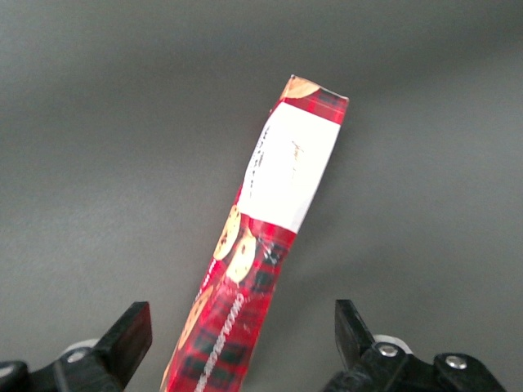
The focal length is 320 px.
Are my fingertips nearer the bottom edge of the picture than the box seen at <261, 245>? yes
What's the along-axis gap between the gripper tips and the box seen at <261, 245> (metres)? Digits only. 0.041
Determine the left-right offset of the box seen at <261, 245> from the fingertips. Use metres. right by 0.011
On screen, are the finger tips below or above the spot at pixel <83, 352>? above
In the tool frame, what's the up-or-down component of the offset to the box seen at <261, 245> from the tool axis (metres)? up by 0.017
